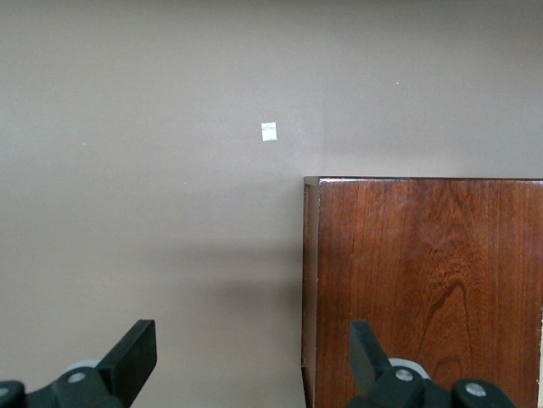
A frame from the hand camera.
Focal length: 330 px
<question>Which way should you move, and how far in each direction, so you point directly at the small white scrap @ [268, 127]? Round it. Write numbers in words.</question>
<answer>right: zero inches; up: six inches</answer>
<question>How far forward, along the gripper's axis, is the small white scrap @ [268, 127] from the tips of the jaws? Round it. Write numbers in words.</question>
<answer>sixteen inches</answer>
